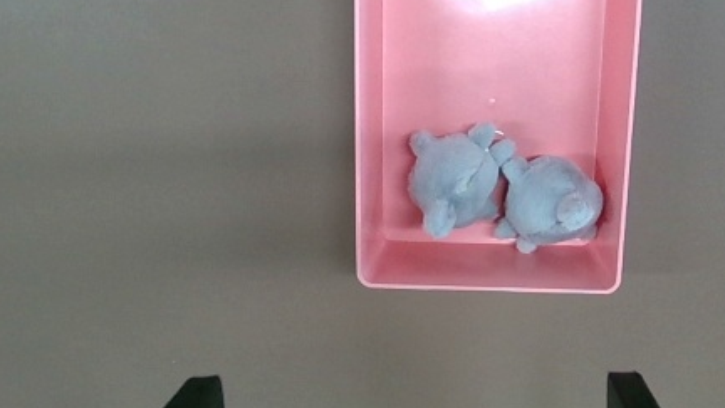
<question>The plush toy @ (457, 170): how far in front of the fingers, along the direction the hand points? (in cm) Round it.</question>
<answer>45</answer>
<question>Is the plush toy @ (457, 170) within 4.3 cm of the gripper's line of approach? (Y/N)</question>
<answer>Y</answer>
